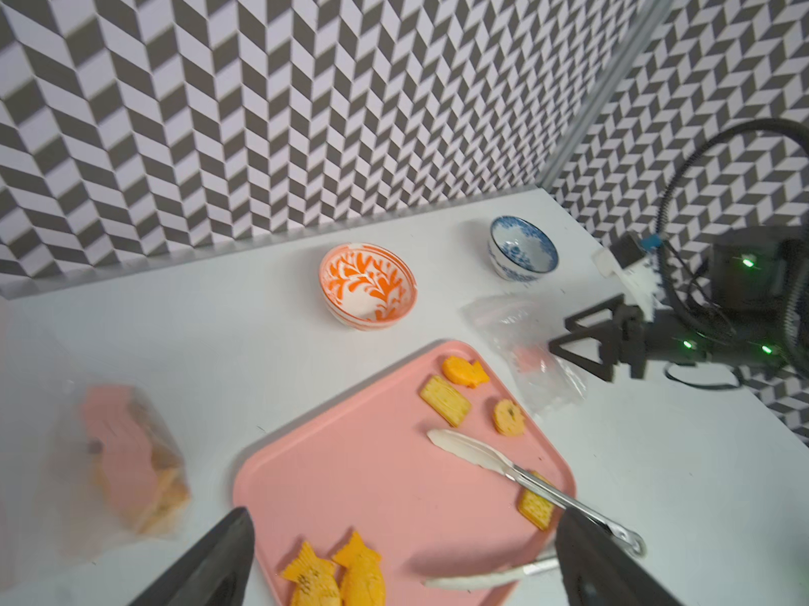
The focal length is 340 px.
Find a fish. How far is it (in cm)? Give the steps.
Pixel: (309, 571)
Edges: (287, 579), (334, 571)
Size in the image = √((334 − 287)² + (579 − 571)²) = 48 px
Physical size ≈ 3.7 cm
Depth = focal length × physical size / size in the image = 340 × 3.7 / 48 = 26.2 cm
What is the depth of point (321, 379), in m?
0.378
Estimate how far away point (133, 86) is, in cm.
29.3
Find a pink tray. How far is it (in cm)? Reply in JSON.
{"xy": [359, 472], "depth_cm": 33.3}
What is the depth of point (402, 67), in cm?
41.5
